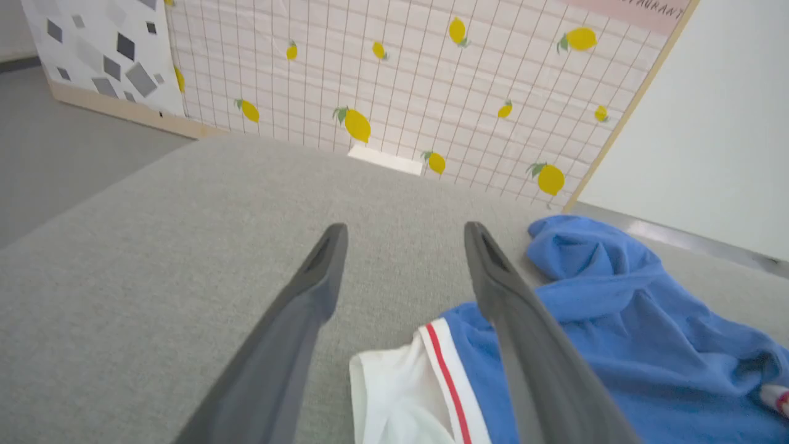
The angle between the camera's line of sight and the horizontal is 38 degrees.
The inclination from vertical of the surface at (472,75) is 2 degrees.
